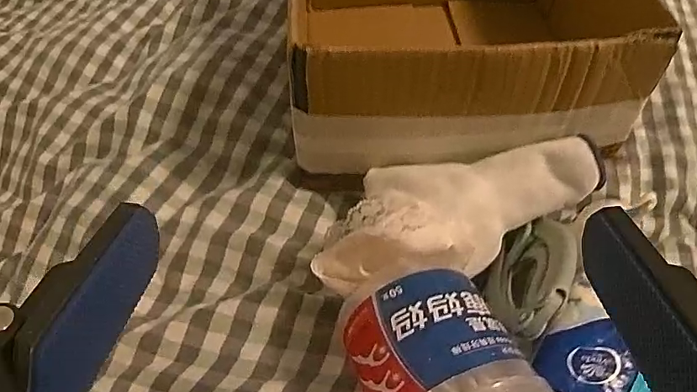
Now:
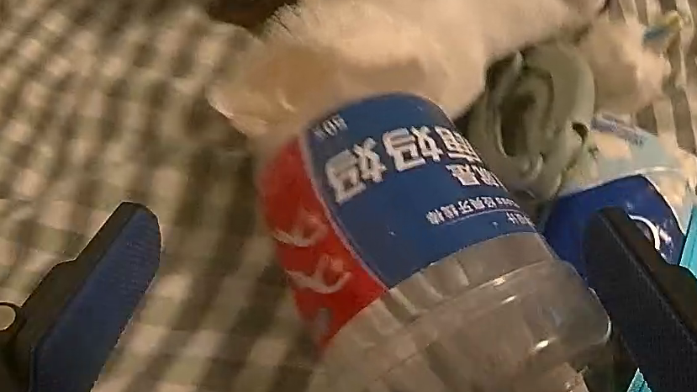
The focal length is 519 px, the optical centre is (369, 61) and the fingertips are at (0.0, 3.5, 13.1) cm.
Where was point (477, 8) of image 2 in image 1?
[499, 194]
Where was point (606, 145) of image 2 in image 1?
[587, 297]
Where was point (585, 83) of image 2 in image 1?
[569, 258]
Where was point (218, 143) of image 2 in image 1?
[301, 286]
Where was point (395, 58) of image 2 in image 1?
[438, 246]
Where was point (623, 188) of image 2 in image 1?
[596, 328]
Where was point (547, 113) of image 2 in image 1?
[542, 278]
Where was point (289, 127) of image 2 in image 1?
[366, 289]
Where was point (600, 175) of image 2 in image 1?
[580, 318]
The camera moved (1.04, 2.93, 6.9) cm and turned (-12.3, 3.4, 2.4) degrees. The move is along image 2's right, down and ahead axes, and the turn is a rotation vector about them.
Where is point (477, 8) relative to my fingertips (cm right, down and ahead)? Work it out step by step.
Match in image 1: (499, 194)
Lens distortion: too large to triangulate
Depth by eye ≈ 19.5 cm
Right of the camera = (x - centre x) × depth / focal length = (477 - 369) × 19.5 / 519 = 4.1 cm
Down from the camera = (y - centre y) × depth / focal length = (8 - 61) × 19.5 / 519 = -2.0 cm
Offset = (right, down, depth) - fingertips = (4.1, -2.0, 19.5) - (0.0, 3.5, 13.1) = (4.1, -5.5, 6.4) cm
Between the fingers? no
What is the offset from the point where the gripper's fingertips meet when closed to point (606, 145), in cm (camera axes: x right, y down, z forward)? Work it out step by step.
Match in image 1: (587, 297)
Lens distortion: too large to triangulate
Depth by eye ≈ 16.3 cm
Right of the camera ≈ 8.1 cm
Down from the camera ≈ 2.9 cm
Offset = (right, down, depth) - fingertips = (8.1, 2.9, 16.3) - (0.0, 3.5, 13.1) = (8.1, -0.6, 3.2) cm
Between the fingers? no
